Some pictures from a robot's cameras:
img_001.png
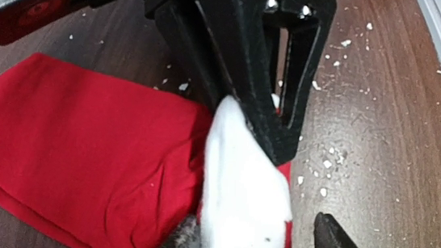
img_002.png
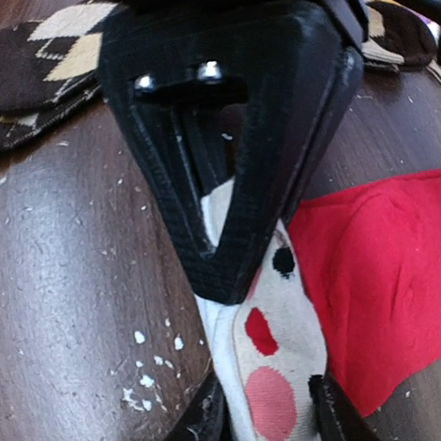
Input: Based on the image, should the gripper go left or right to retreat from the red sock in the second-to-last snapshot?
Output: right
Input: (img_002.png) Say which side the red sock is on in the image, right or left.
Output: right
